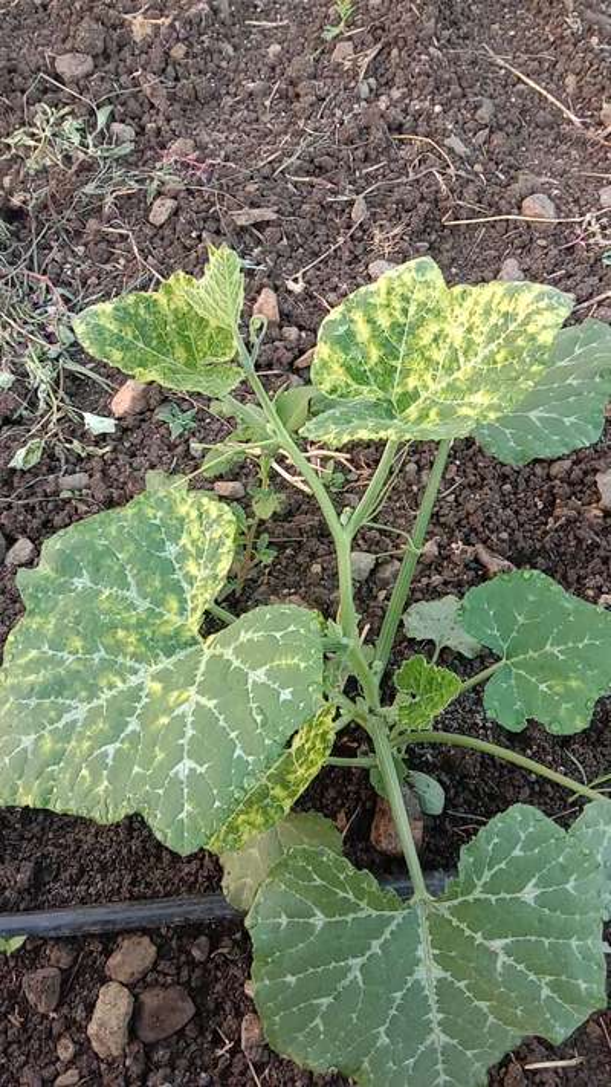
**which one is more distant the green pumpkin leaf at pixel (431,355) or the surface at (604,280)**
I'd go with the surface at (604,280).

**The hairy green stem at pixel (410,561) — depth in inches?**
Looks like 37.6 inches.

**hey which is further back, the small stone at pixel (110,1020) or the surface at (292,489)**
The surface at (292,489) is the more distant one.

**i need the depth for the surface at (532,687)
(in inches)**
It's roughly 35.8 inches from the lens.

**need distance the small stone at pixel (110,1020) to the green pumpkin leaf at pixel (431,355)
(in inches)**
Roughly 16.7 inches in a straight line.

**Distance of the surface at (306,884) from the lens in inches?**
It's about 33.2 inches away.

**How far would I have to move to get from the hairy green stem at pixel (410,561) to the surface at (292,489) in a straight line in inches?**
Somewhere around 9.3 inches.

